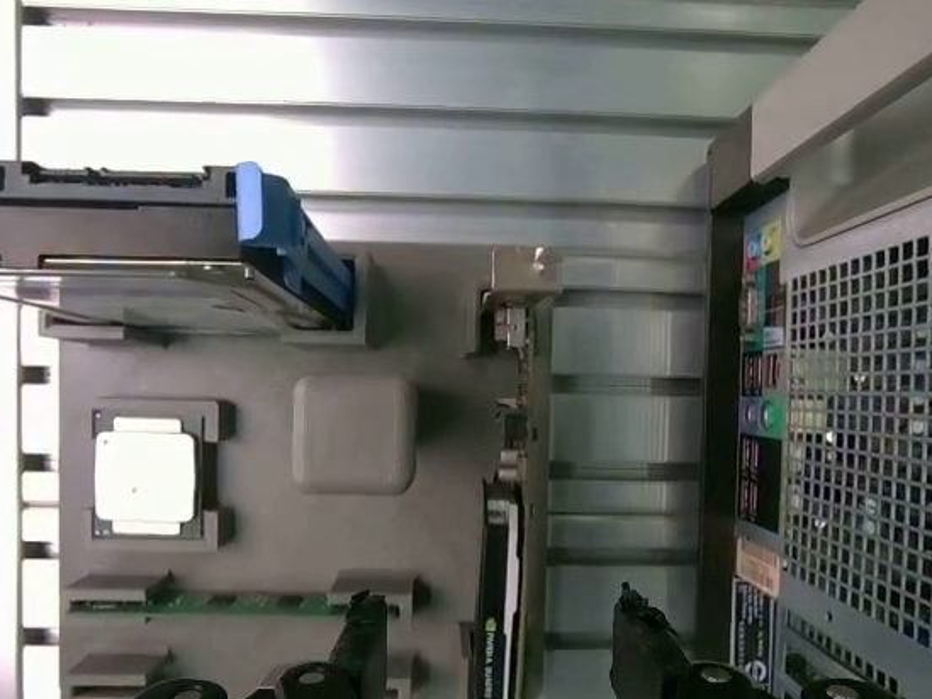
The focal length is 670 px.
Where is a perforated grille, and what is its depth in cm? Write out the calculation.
Location: (875, 346)
Edge pixels: (866, 614), (876, 251)
Span in the image = √((876 - 866)² + (614 - 251)²) = 363 px
Physical span ≈ 11.0 cm
Depth = focal length · physical span / span in the image = 670 · 11.0 / 363 = 20.3 cm
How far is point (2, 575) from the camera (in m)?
0.304
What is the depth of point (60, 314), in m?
0.241
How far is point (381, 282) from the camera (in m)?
0.297
